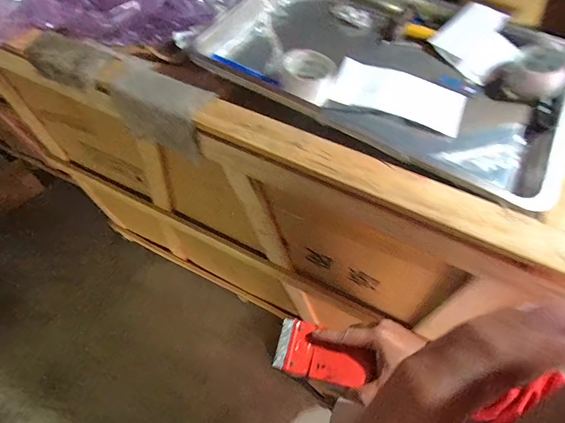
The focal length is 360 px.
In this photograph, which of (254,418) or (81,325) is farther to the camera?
(81,325)

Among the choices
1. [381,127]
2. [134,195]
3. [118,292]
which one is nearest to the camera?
[381,127]

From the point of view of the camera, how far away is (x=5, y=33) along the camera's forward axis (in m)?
0.65

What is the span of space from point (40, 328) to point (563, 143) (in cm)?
197.8

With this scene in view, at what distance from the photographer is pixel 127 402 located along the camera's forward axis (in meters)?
1.29

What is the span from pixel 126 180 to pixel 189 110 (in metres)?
0.56

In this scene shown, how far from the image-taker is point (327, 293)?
2.985 feet

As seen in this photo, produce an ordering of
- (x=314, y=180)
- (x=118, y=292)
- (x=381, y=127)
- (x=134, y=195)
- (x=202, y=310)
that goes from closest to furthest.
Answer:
1. (x=314, y=180)
2. (x=381, y=127)
3. (x=134, y=195)
4. (x=202, y=310)
5. (x=118, y=292)

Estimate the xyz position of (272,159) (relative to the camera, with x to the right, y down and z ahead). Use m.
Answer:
(-0.014, -0.077, 0.533)

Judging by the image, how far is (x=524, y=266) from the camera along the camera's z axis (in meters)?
0.44

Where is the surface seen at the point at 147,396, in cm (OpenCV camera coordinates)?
(-48.1, 66.1, 130.2)

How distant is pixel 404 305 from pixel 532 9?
81.1 cm

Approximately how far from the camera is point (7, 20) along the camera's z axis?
2.068 ft

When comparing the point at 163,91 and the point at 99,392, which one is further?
the point at 99,392

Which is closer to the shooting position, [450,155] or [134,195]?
[450,155]

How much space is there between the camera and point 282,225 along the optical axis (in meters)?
0.76

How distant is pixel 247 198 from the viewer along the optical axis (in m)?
0.73

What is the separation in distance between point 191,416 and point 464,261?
116.2 cm

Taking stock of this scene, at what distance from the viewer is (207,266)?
1.33 m

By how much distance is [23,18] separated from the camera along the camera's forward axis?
2.145 ft

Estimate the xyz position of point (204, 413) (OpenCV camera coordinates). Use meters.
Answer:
(-0.272, 0.708, 1.278)

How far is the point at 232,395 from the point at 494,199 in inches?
45.99

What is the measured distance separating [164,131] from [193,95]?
0.286ft
